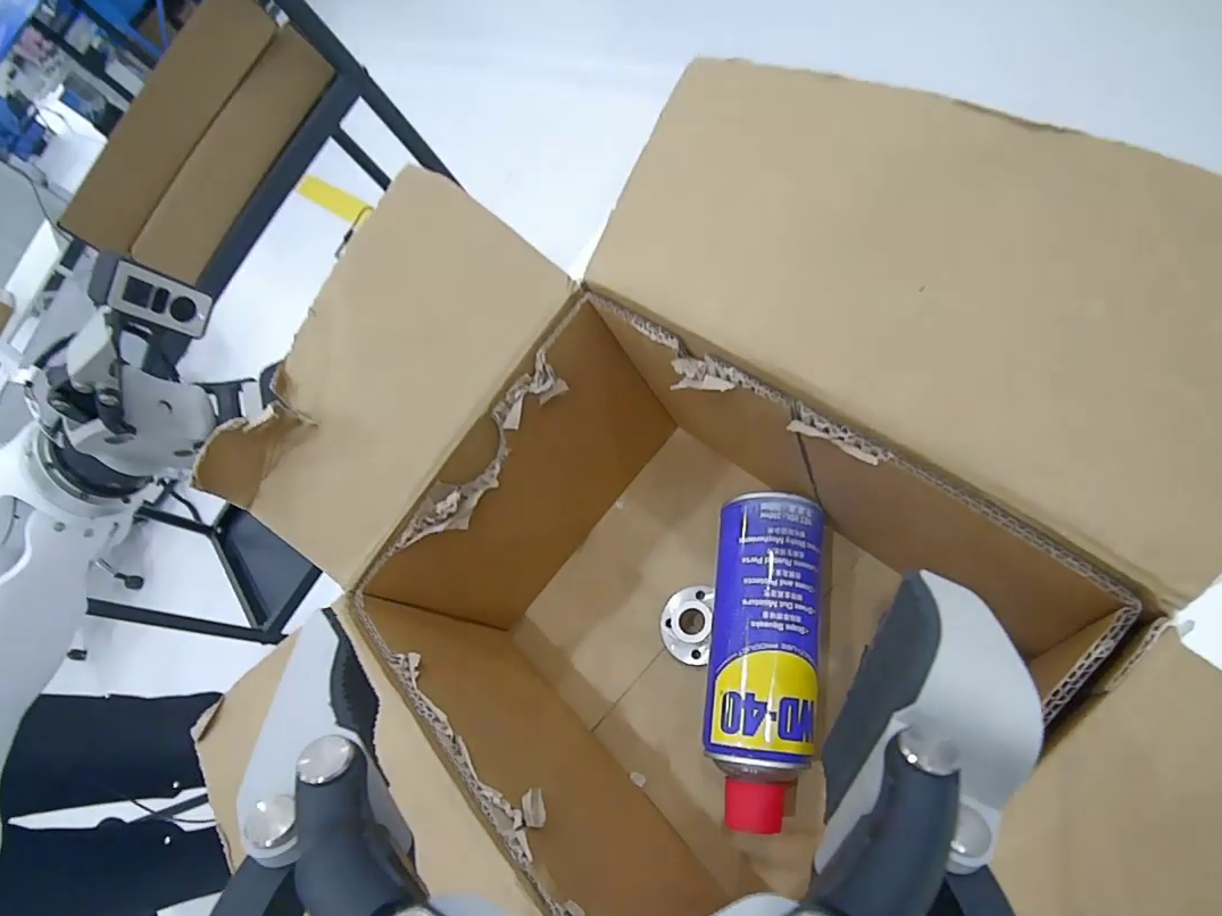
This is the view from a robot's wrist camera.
How far are the spray can at x=758, y=730 and the red cap at x=754, y=801 from each other in metres? Number only. 0.040
the depth at the red cap at x=754, y=801 in metres? Number only. 0.301
How much jaw opening does the spray can at x=758, y=730 require in metres? Number only. 0.061
Tell me which of the spray can at x=758, y=730 and the box at x=208, y=59 sits nearer to the lens. spray can
What's the overall length of the spray can at x=758, y=730 in metres? Number only. 0.190
